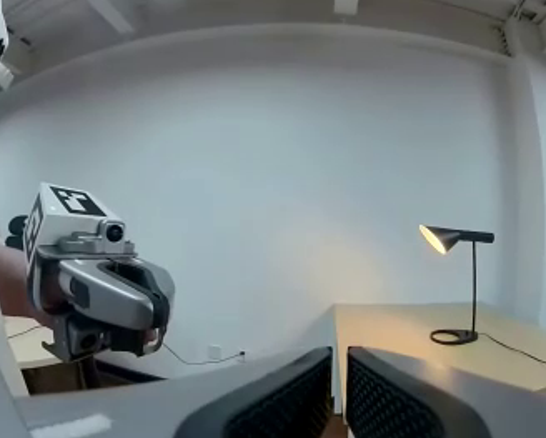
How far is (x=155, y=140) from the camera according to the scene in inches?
64.07

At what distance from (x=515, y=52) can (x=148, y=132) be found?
2.565m

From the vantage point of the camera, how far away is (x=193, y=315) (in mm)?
1515

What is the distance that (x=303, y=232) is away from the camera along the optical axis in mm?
1399

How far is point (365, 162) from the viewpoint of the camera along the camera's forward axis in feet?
4.410

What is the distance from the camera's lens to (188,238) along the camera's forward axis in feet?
5.054

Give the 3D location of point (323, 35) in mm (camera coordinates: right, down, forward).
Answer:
(266, -1213, 1442)

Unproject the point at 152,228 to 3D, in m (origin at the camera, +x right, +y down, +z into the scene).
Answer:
(-0.760, 0.058, 1.597)

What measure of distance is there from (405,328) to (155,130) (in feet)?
6.019

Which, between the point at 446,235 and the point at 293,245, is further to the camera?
the point at 293,245

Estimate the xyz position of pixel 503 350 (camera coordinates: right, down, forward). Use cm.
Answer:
(76.8, 47.2, 56.4)

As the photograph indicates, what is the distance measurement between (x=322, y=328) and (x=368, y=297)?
0.326m

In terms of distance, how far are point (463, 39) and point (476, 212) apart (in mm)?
1229

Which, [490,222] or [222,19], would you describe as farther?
[222,19]

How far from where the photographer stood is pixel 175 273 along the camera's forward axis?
155.0 cm

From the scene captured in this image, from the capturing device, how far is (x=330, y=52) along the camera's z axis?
4.676 ft

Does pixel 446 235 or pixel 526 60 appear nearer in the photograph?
pixel 446 235

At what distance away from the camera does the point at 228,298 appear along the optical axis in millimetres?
1472

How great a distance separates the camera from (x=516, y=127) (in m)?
1.104

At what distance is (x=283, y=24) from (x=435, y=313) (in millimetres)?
1955

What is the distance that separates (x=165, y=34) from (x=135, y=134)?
0.751 metres
